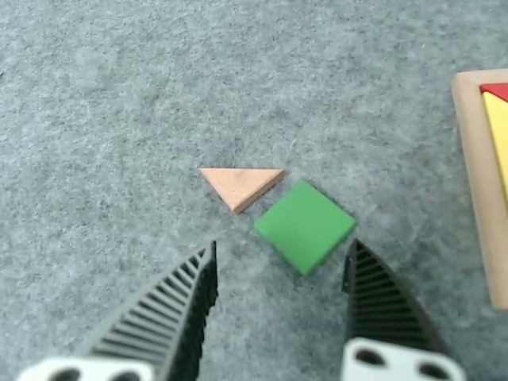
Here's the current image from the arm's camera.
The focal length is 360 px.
What's the actual width across the green square (inches)? Leave out the unit. Answer: 1.3
How far from the camera would you say the green square is (inches)? Leave out the unit. Answer: 6.5
Depth estimate for the tan triangle, please. [inches] Leave out the unit. Answer: 7.3
